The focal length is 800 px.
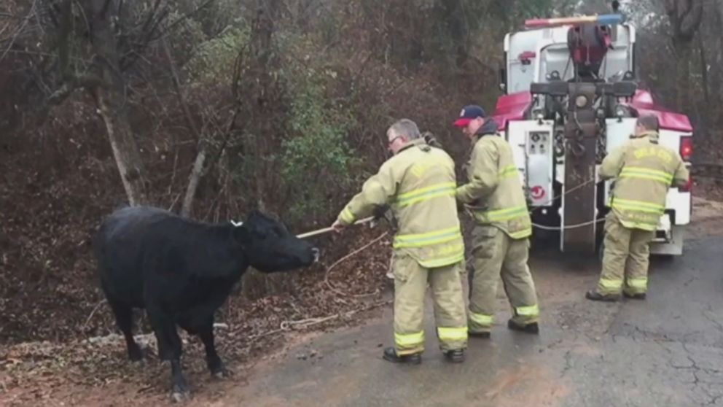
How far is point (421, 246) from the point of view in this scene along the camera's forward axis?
5.85m

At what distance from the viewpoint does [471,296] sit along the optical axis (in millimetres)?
6613

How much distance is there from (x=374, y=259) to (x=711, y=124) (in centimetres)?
1655

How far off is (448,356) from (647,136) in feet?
10.4

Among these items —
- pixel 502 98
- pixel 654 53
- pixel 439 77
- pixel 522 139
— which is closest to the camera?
pixel 522 139

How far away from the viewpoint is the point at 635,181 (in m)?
7.56

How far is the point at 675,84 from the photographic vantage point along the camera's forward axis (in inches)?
917

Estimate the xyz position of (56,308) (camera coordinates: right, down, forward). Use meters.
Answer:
(-4.25, 1.46, 11.21)

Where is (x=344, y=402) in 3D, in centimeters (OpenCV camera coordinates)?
(-11, 132, 534)

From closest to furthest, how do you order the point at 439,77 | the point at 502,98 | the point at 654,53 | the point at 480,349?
the point at 480,349 < the point at 502,98 < the point at 439,77 < the point at 654,53

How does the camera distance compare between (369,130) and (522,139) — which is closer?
(522,139)

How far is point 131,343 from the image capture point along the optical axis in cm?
646

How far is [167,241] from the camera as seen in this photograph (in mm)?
5711

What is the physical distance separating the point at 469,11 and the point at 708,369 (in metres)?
12.6

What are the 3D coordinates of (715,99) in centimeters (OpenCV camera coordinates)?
(1025, -301, 2328)

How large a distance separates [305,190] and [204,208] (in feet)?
5.33

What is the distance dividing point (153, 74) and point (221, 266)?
23.2ft

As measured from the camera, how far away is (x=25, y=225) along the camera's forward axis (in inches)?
479

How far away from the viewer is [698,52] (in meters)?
24.3

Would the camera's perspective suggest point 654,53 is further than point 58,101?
Yes

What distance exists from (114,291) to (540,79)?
7.03 meters

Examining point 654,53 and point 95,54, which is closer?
point 95,54

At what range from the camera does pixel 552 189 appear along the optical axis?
28.7 feet
